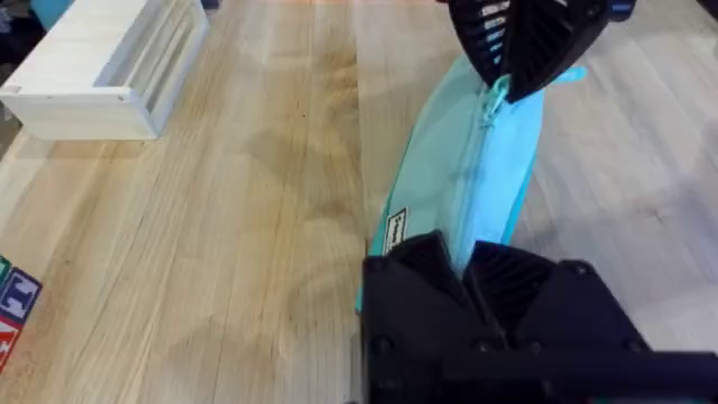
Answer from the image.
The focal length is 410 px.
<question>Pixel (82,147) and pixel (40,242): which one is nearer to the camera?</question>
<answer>That's pixel (40,242).</answer>
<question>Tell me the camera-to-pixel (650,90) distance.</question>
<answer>It's roughly 0.371 meters from the lens.</answer>
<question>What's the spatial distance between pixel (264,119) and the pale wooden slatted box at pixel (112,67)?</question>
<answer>Roughly 0.133 meters in a straight line.</answer>
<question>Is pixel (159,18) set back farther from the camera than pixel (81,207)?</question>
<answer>yep</answer>
